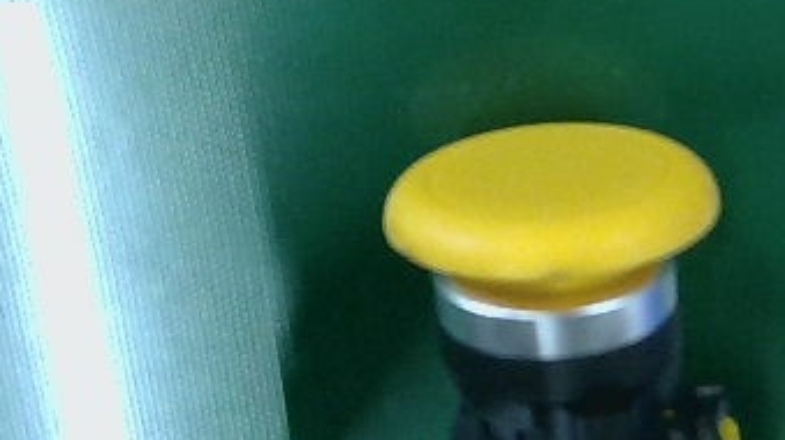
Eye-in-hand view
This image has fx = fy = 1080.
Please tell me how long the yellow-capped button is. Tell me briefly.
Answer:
Best guess, 1.6 inches.
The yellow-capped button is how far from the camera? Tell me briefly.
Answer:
4.8 inches.
